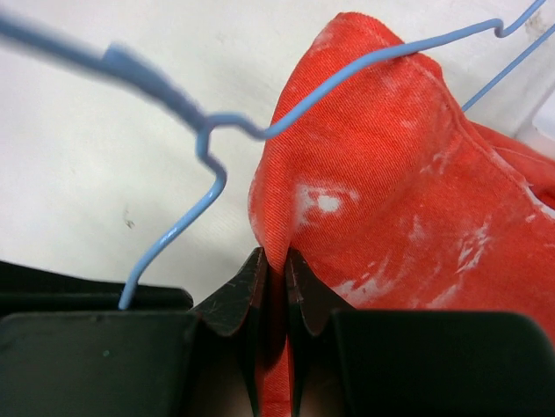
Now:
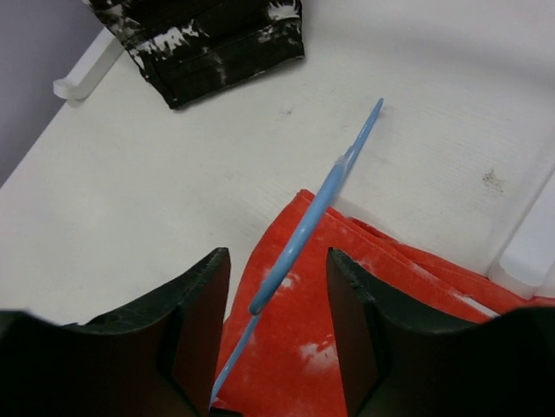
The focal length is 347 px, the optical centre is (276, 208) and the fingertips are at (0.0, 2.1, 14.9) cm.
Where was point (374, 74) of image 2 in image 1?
out of view
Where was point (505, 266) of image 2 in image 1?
[538, 126]
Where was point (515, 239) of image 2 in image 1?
[553, 96]
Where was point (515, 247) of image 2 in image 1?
[553, 105]
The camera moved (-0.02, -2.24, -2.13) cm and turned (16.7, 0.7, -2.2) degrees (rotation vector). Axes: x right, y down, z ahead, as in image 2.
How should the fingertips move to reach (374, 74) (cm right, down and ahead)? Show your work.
In image 1: out of view, so can't triangulate
Depth ≈ 33.9 cm
Right of the camera = (x − centre x) × depth ÷ focal length = (374 − 276) × 33.9 ÷ 347 = 9.6 cm
Down from the camera = (y − centre y) × depth ÷ focal length = (74 − 208) × 33.9 ÷ 347 = -13.1 cm
From the fingertips = (right, down, depth) − fingertips = (9.6, -13.1, 33.9) − (0.0, 2.1, 14.9) = (9.6, -15.2, 19.0) cm
Between the fingers? no
